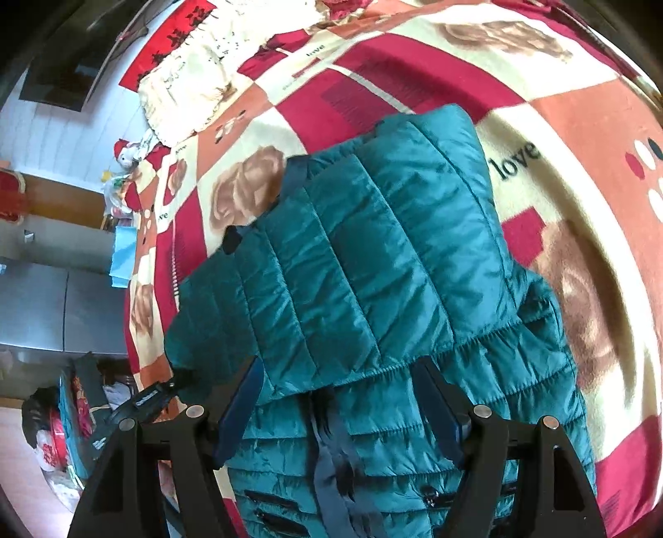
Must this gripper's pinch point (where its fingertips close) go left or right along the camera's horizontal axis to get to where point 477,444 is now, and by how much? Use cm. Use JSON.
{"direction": "right", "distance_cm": 4.2}

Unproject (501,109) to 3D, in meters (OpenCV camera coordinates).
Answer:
(0.172, -0.189, 0.168)

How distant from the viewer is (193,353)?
286 mm

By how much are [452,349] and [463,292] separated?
0.163ft

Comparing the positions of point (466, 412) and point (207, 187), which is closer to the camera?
point (466, 412)

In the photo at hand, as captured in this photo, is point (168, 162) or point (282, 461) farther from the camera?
point (168, 162)

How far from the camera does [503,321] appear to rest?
6.13 inches

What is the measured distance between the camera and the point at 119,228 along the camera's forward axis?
2.492 ft

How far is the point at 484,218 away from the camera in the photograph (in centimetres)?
14.8

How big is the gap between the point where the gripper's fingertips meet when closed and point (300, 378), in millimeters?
86

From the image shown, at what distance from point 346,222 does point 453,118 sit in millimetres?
131

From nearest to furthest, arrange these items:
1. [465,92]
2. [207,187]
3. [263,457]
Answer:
[465,92] < [263,457] < [207,187]

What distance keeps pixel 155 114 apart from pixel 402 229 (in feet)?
3.230

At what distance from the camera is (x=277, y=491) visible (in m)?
0.240

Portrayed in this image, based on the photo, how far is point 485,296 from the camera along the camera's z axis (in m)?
0.147

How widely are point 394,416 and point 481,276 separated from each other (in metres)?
0.128

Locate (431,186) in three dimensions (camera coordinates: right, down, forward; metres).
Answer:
(0.067, -0.074, 0.155)

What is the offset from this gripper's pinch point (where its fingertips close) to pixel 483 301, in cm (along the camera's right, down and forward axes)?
(9.8, -3.2, 1.9)

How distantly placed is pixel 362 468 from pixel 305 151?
0.381m

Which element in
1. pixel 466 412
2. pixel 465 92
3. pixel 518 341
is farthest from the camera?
pixel 465 92

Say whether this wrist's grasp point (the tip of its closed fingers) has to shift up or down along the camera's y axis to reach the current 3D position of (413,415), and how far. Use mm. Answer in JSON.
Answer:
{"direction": "down", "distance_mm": 61}

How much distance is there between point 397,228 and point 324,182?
77mm

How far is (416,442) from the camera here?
0.570 feet

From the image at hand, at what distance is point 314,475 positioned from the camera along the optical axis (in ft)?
0.687

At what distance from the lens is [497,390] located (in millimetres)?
150

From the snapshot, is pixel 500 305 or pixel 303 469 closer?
pixel 500 305

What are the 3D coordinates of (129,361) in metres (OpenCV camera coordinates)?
(-0.638, 0.211, 0.590)
